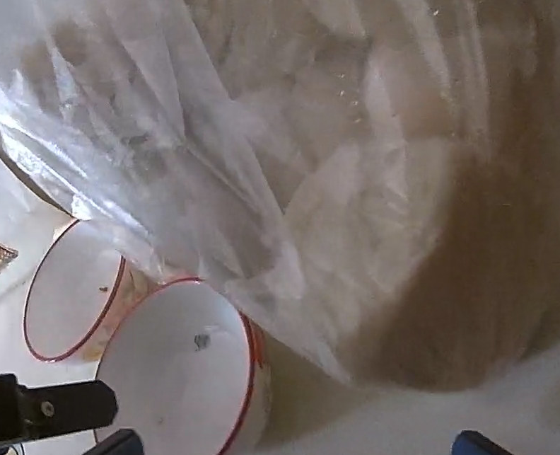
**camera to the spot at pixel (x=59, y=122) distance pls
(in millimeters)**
The spot at pixel (x=59, y=122) sits about 141 mm away.

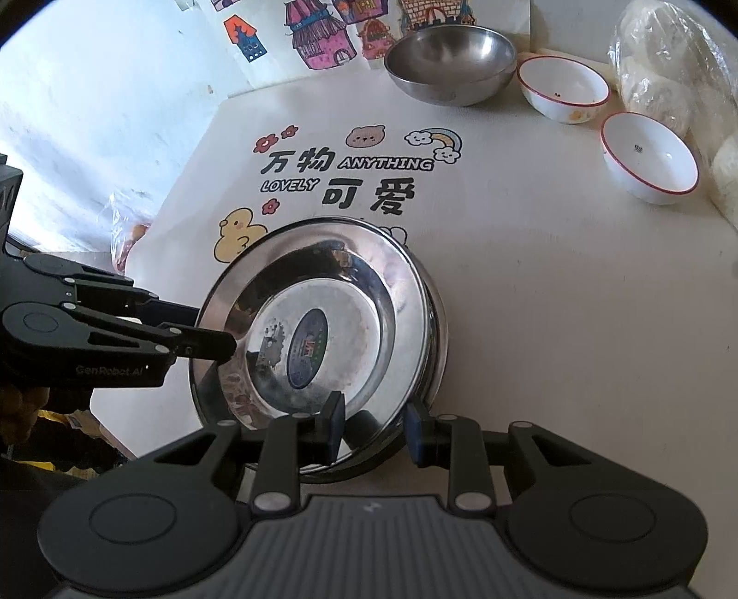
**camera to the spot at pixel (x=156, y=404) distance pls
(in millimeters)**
The spot at pixel (x=156, y=404) sits about 272 mm away.

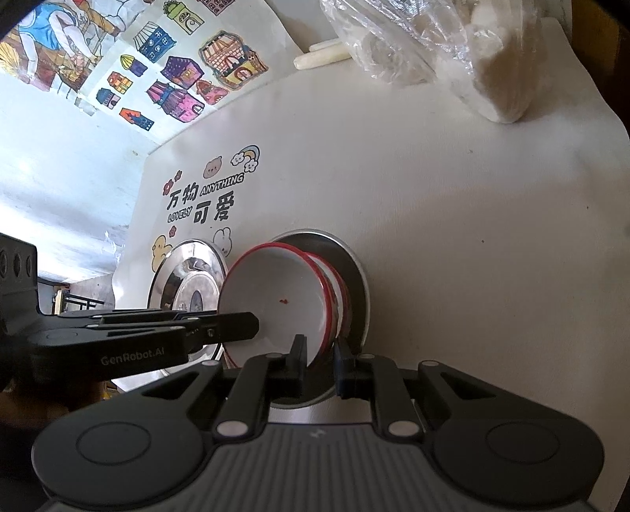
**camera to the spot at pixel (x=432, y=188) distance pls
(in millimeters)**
The spot at pixel (x=432, y=188) sits about 218 mm away.

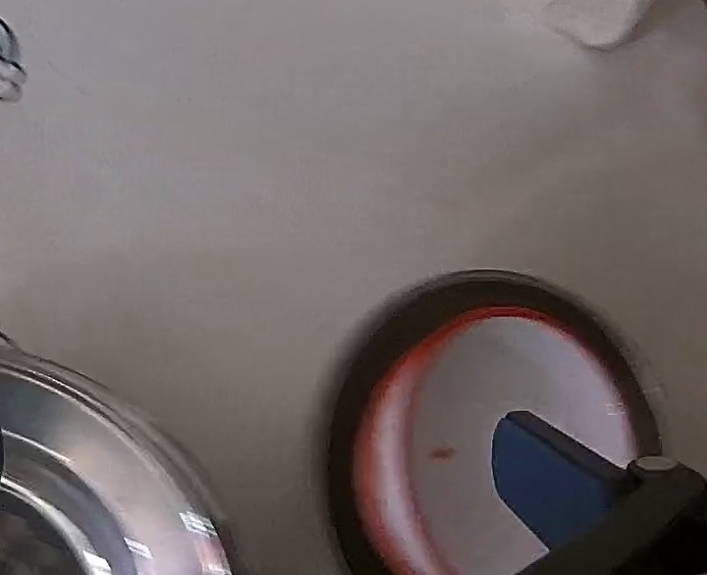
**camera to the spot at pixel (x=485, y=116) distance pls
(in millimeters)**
The spot at pixel (x=485, y=116) sits about 328 mm away.

